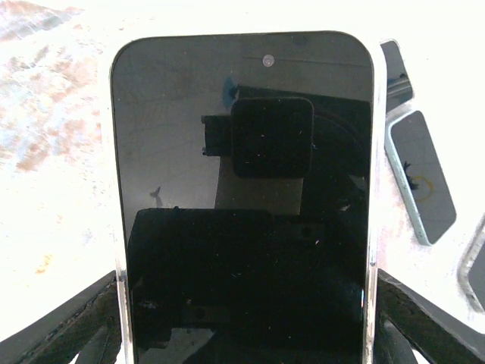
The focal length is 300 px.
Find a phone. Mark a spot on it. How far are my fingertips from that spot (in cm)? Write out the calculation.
Where the fingertips would meet: at (245, 285), depth ~ 9.6 cm
Phone: at (248, 136), depth ~ 7.8 cm
Ahead = object depth - fingertip depth = 7.8 - 9.6 = -1.8 cm
Right of the fingertips ~ 0.0 cm
Down from the fingertips ~ -4.5 cm
Distance = sqrt(ahead**2 + right**2 + down**2) = sqrt((-1.8)**2 + 0.0**2 + (-4.5)**2) = 4.8 cm
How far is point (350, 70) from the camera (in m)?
0.07
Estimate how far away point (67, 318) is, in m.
0.06
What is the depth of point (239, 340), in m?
0.08
